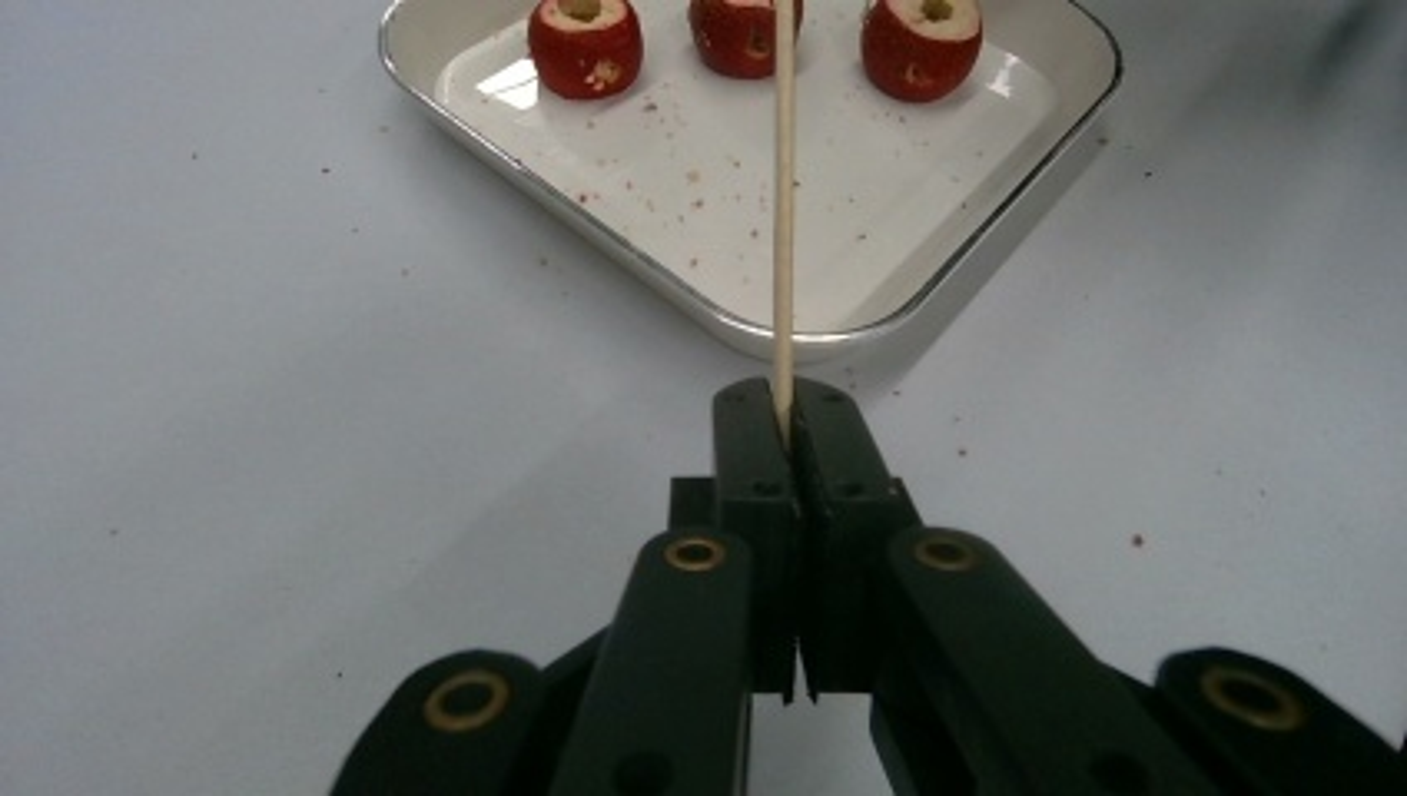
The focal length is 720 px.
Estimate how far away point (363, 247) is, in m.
0.164
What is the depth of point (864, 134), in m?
0.188
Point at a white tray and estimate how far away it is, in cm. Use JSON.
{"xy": [642, 160], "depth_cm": 17.8}
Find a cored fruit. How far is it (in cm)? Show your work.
Location: (582, 74)
Opposite edges: (529, 49), (642, 49)
Size in the image = 642 - 529 = 113 px
Actual size ≈ 2.8 cm
Distance from the camera = focal length · actual size / size in the image = 720 · 2.8 / 113 = 17.8 cm
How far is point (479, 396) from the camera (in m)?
0.146
